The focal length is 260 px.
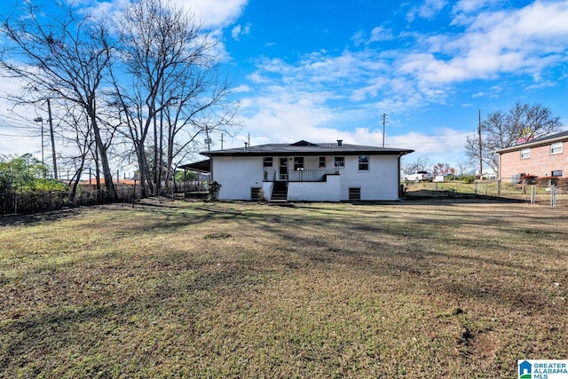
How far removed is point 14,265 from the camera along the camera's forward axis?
393cm

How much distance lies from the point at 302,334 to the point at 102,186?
22950mm

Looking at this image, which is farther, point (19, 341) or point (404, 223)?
point (404, 223)

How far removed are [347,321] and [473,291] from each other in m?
1.74

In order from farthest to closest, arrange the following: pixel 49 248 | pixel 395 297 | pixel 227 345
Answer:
pixel 49 248, pixel 395 297, pixel 227 345

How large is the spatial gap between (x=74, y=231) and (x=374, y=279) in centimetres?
724

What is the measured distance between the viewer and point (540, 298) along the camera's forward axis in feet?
9.26

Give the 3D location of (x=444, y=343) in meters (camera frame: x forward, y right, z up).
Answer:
(2.09, 1.28, -1.23)

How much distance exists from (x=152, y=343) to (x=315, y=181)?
584 inches

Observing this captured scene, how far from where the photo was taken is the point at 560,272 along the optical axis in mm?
3572

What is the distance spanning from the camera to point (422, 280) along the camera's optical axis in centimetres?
337

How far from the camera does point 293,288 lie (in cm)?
312

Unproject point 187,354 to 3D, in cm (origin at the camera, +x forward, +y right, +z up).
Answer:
(196, -72, -124)

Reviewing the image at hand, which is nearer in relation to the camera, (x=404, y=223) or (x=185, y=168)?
(x=404, y=223)

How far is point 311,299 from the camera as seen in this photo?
2844 millimetres

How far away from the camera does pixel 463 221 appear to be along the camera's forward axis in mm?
8180

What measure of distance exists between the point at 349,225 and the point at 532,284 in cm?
466

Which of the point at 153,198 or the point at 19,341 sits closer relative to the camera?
the point at 19,341

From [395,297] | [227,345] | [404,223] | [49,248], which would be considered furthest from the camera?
[404,223]

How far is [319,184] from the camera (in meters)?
16.5

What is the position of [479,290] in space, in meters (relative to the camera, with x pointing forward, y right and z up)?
(3.06, 2.29, -1.18)

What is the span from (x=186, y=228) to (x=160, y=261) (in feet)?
10.2

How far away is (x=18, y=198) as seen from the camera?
32.3ft
